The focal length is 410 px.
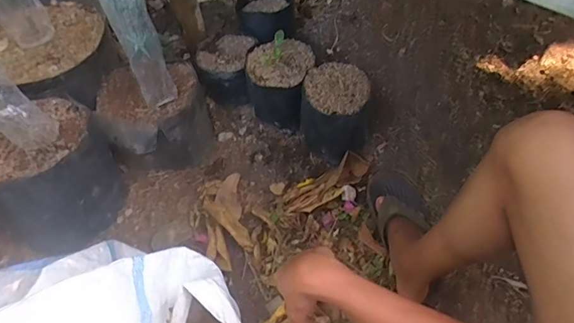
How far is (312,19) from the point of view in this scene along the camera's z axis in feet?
3.838

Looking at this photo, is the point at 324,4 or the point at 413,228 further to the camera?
the point at 324,4

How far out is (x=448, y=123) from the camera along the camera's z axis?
932 millimetres

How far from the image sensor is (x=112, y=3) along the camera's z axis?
0.644 m

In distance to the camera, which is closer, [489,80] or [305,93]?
[305,93]

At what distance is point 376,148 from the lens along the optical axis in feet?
3.019

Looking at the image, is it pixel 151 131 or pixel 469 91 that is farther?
pixel 469 91

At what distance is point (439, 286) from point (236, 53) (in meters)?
0.670

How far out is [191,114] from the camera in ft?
2.770

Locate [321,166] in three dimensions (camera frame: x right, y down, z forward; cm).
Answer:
(7.8, 1.1, 91.3)

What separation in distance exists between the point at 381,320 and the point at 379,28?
0.921m

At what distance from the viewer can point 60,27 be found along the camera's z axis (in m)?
0.897

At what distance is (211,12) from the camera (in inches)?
44.95

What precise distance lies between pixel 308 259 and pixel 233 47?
0.680 m

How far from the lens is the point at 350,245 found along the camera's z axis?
2.630 feet

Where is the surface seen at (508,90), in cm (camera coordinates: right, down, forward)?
(54.9, -17.4, 97.2)

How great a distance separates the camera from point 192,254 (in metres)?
0.651

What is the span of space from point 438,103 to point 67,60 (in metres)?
0.830

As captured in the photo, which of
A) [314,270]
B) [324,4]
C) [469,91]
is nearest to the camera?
[314,270]

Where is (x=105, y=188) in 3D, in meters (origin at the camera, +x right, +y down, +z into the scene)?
(-0.353, 0.052, 0.819)

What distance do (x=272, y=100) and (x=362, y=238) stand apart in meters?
0.343

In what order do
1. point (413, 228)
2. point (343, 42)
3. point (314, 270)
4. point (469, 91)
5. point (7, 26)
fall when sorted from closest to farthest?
point (314, 270)
point (413, 228)
point (7, 26)
point (469, 91)
point (343, 42)

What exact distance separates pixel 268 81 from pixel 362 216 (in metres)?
0.340
